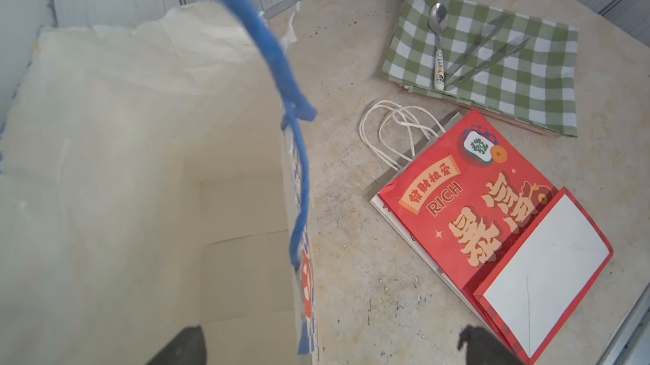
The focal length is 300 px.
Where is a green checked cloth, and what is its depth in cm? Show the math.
Position in the image: (524, 89)
Edge pixels: (395, 30), (573, 82)
Span in pixels = sqrt((573 - 395)^2 + (82 - 30)^2) = 185 px
Actual span: about 30.5 cm
Distance from the camera = focal length * actual span / span in pixels = 300 * 30.5 / 185 = 49.5 cm
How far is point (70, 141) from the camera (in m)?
0.21
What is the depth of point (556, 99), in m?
0.49
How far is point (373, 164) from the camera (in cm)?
45.3
